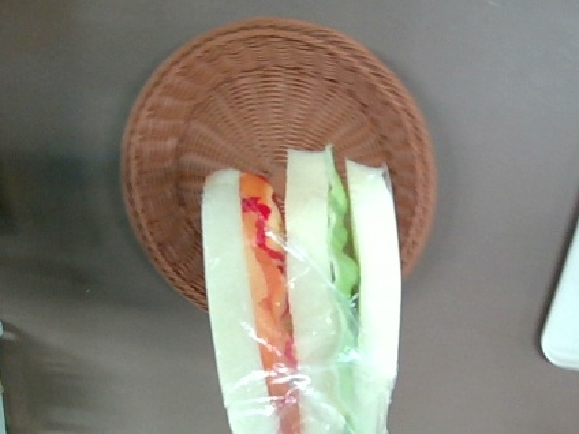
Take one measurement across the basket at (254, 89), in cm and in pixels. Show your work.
Actual span ~ 28.7 cm
Opposite edges: (123, 182), (426, 130)
Span in the image = sqrt((426 - 123)**2 + (182 - 130)**2) = 307 px
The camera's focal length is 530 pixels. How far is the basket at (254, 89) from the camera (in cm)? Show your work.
Distance = focal length * actual span / span in the image = 530 * 28.7 / 307 = 49.5 cm
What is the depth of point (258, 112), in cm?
51.1
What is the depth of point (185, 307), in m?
0.600
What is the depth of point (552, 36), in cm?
49.4
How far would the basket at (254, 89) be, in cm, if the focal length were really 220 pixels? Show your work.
Distance = focal length * actual span / span in the image = 220 * 28.7 / 307 = 20.6 cm
